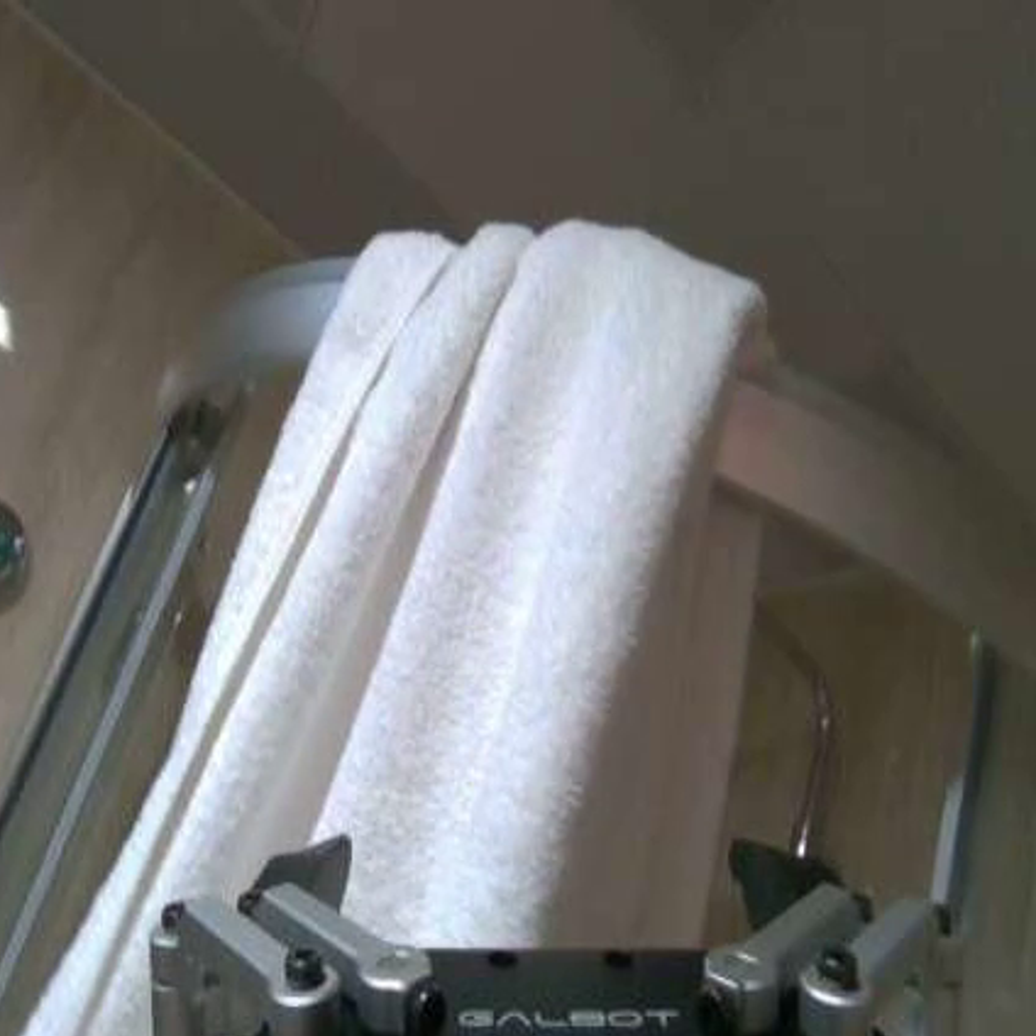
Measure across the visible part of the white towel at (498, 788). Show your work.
True size ≈ 22.5 cm
Edges: (203, 656), (707, 883)
Size in the image = √((707 - 203)² + (883 - 656)²) = 553 px
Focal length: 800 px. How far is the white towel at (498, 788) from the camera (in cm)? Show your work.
Depth = focal length × true size / size in the image = 800 × 22.5 / 553 = 32.5 cm
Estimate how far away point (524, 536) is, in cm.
34.6
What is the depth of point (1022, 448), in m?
0.860
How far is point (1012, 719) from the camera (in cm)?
44.2
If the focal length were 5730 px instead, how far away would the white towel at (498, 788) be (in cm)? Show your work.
Depth = focal length × true size / size in the image = 5730 × 22.5 / 553 = 233.1 cm
